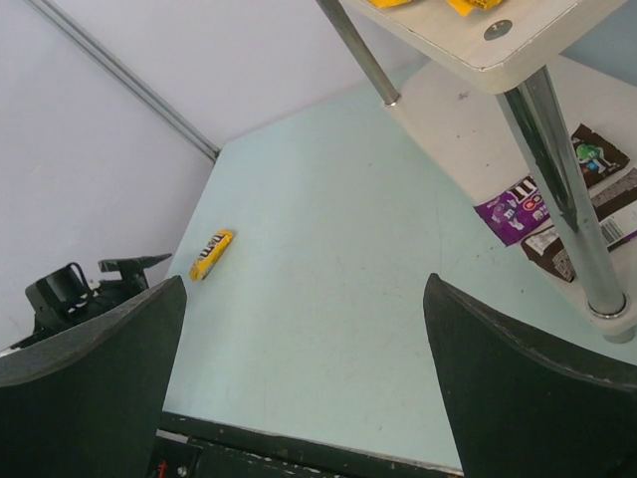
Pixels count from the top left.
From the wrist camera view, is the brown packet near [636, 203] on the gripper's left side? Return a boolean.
false
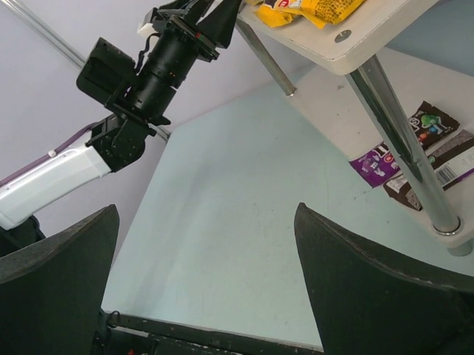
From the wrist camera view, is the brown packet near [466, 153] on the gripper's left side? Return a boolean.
false
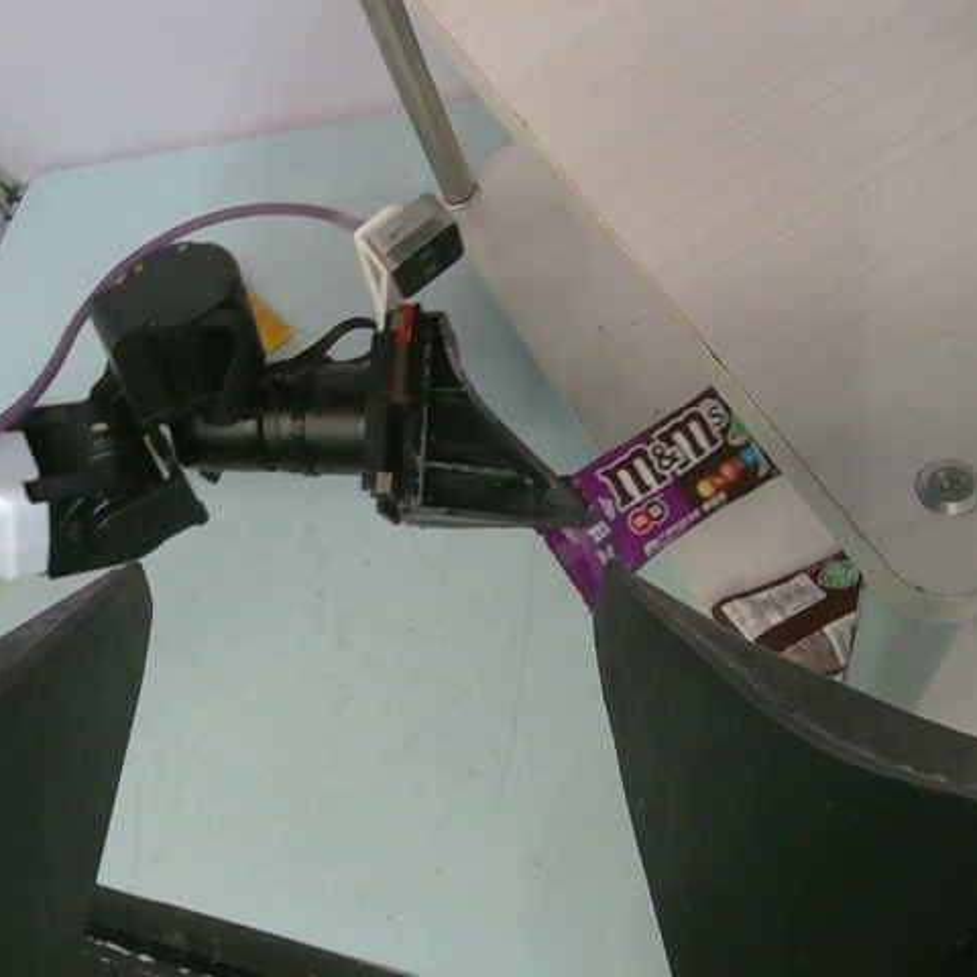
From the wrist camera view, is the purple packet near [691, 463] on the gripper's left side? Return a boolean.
false
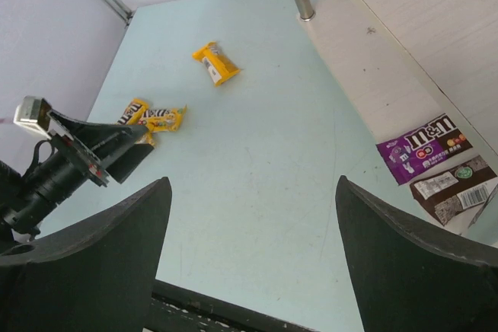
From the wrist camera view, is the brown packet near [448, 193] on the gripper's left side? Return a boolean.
false
